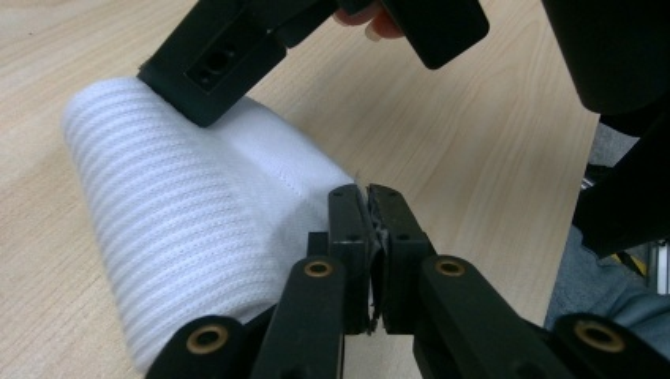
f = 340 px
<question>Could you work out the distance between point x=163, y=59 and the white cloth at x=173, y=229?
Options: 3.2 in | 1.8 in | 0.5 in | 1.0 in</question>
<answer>1.8 in</answer>
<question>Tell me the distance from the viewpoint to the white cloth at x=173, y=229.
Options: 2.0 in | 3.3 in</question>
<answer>3.3 in</answer>
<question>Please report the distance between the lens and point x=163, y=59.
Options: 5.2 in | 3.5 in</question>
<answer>3.5 in</answer>
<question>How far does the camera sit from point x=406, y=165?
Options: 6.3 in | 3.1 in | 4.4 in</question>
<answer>6.3 in</answer>
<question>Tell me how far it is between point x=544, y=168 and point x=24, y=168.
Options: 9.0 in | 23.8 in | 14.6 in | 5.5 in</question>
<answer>9.0 in</answer>
